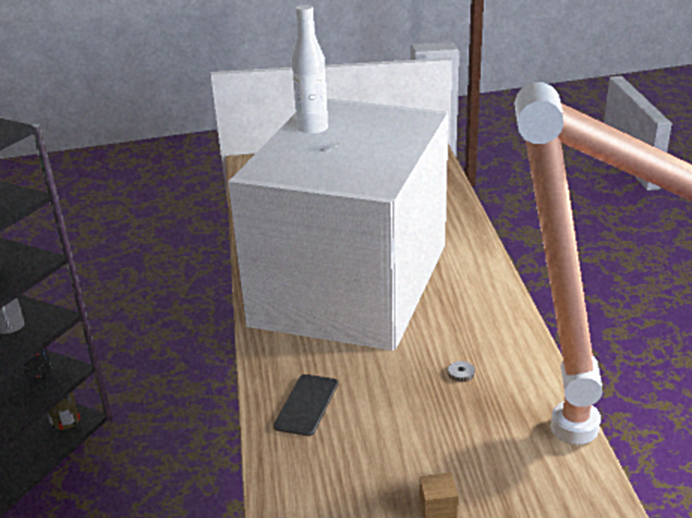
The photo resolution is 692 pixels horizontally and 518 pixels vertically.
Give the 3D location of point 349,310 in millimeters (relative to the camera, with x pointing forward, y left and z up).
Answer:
(1667, -7, -95)

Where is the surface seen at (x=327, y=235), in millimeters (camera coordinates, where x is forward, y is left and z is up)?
(1598, 32, 40)

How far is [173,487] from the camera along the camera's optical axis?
238.1 centimetres

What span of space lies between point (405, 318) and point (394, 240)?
218 mm

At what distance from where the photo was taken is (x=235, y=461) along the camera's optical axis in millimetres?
2449

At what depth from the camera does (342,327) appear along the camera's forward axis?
1.693 m

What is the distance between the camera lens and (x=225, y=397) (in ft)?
8.794

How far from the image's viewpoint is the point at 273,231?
1.630 metres

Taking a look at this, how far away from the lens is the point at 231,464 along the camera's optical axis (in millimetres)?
2440

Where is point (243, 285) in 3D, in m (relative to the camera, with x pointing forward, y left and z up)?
(1.717, 0.190, -0.050)

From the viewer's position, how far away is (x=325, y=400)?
155.8cm

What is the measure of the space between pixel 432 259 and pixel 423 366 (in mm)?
321

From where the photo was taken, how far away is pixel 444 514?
131.6cm

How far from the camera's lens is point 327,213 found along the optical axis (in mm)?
1573
